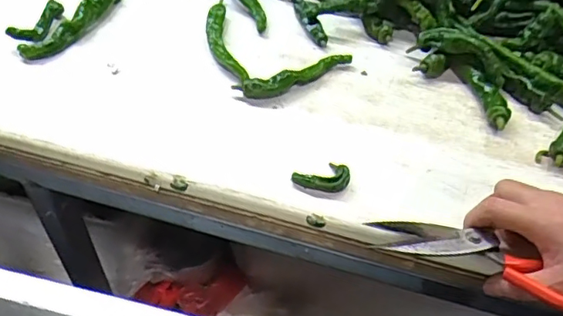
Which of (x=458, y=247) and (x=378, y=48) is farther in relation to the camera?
(x=378, y=48)

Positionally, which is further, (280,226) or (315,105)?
(315,105)

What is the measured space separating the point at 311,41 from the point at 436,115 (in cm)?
16.7

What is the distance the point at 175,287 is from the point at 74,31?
1.723 feet

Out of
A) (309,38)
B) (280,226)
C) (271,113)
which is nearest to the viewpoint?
(280,226)

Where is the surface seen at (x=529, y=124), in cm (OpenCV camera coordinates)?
(25.9, -3.5, 56.2)

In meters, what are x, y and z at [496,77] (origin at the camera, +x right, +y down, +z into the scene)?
(0.235, -0.088, 0.588)

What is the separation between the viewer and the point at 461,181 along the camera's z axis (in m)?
0.504

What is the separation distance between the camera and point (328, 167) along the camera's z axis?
50.4 centimetres

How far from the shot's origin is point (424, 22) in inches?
24.07

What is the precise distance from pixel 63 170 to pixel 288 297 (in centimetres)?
64.2

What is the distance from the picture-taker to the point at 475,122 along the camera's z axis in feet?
1.835

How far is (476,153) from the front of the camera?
0.526 metres

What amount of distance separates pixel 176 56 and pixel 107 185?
181 mm

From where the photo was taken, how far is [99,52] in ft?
1.989

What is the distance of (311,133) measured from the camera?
21.00 inches

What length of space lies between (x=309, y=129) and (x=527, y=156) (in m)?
0.215

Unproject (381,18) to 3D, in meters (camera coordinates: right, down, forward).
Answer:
(0.119, -0.166, 0.639)

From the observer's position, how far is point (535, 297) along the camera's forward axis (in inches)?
15.45

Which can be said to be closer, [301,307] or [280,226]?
[280,226]

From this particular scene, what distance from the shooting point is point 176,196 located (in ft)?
1.549

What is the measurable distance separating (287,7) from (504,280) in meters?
0.416

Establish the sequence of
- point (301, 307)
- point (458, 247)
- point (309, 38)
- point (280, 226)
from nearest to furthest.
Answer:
point (458, 247)
point (280, 226)
point (309, 38)
point (301, 307)
